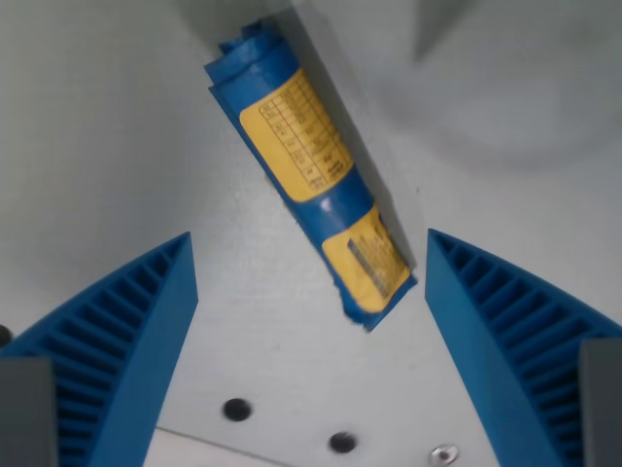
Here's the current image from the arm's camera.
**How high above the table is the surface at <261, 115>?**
0.026 meters.

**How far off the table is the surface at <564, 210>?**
0.000 meters.

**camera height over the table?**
0.268 meters.

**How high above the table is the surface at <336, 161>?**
0.026 meters.

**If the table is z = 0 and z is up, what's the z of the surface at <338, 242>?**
0.027 meters.

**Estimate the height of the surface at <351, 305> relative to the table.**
0.024 meters.

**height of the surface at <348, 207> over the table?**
0.027 meters.

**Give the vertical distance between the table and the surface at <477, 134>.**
0.000 meters.

